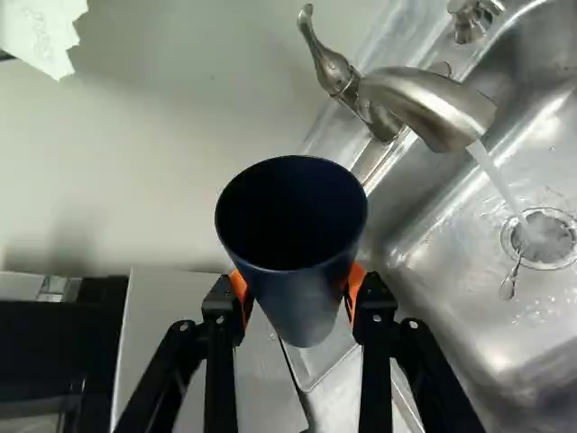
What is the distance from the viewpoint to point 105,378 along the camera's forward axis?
0.981ft

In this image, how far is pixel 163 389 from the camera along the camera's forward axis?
90 millimetres

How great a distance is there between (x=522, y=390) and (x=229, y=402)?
0.521 meters

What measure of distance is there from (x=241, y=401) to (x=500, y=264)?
543 mm

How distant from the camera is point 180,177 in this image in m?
0.424

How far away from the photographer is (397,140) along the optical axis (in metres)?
0.398

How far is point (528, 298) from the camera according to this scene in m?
0.378

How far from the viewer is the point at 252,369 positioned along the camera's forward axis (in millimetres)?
408

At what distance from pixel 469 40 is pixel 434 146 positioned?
0.329 metres

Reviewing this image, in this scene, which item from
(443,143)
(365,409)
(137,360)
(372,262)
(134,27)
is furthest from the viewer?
(372,262)

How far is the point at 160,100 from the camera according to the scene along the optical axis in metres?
0.336

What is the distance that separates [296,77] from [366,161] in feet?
0.675

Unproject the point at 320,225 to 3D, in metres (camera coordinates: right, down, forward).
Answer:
(0.017, 0.000, 0.157)

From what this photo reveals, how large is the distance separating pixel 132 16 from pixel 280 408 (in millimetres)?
636

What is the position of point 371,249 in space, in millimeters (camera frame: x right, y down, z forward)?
(181, 58, 519)

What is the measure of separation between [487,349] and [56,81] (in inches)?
32.11

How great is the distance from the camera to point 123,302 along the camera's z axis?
0.383m

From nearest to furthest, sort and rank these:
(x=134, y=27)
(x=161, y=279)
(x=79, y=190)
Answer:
1. (x=134, y=27)
2. (x=79, y=190)
3. (x=161, y=279)

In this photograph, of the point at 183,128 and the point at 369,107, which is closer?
the point at 369,107

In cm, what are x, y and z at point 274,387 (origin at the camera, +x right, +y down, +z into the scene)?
(-4.2, 30.5, 40.3)

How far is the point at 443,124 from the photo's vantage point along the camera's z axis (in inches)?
6.74

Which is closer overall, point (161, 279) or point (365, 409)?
point (365, 409)

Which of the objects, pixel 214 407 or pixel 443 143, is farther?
pixel 443 143
